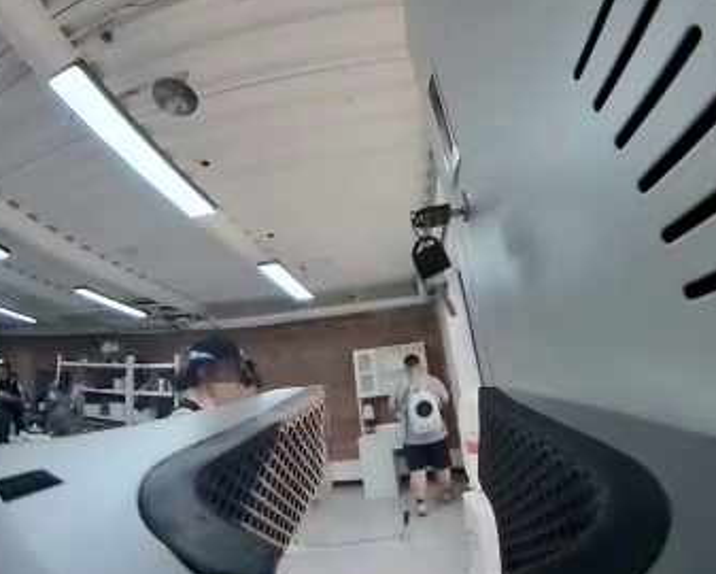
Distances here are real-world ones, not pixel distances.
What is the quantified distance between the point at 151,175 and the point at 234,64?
0.752 metres

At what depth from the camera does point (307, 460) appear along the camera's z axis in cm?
10.4

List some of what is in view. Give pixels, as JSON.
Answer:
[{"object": "key", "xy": [428, 251]}]

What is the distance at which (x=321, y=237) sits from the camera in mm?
3262

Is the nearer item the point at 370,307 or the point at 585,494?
the point at 585,494

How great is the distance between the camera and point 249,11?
3.534ft

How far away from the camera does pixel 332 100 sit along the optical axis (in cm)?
161.4

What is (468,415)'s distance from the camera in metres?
1.392

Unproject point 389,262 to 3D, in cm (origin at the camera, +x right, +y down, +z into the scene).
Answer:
(40.2, -30.5, 408.3)

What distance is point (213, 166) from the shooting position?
6.915 feet

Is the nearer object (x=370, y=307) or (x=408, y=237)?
(x=408, y=237)

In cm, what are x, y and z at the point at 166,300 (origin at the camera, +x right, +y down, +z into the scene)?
(-275.2, 26.0, 444.9)

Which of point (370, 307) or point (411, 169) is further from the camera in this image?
point (370, 307)

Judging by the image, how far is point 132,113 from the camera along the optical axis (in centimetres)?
155.3

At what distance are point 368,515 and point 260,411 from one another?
394.1cm

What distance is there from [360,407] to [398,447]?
77.5cm

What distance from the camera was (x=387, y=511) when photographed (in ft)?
10.644

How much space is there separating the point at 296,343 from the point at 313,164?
126.09 inches
